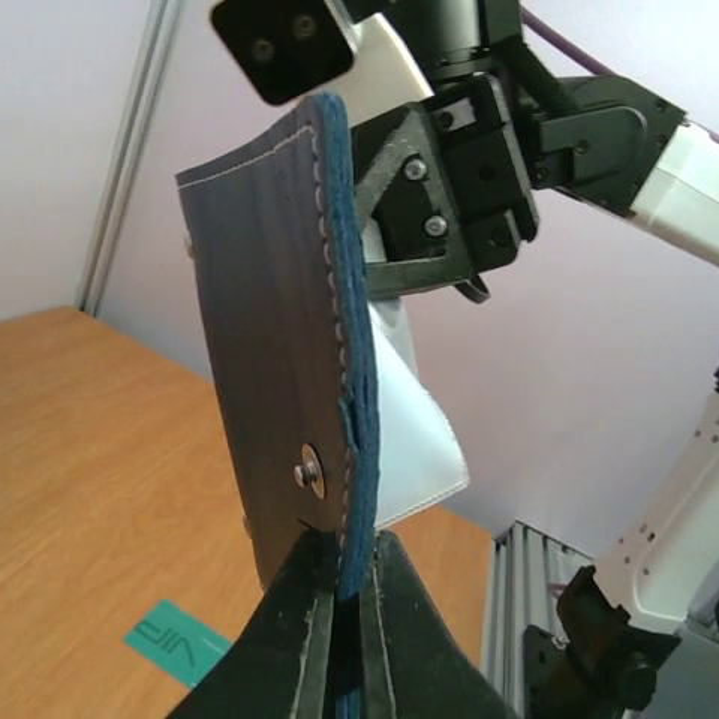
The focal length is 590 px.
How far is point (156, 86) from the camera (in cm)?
79.3
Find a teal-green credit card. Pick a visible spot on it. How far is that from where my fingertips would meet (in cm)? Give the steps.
Where the fingertips would meet: pixel (346, 562), depth ≈ 9.5 cm
Teal-green credit card: pixel (170, 635), depth ≈ 45.7 cm
Forward = object depth - fingertip depth = 45.7 - 9.5 = 36.2 cm
Right of the fingertips ≈ -13.6 cm
Down from the fingertips ≈ 18.7 cm
Distance = √(forward² + right² + down²) = √(36.2² + (-13.6)² + 18.7²) = 43.0 cm
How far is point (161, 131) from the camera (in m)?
0.81
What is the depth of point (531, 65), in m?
0.27
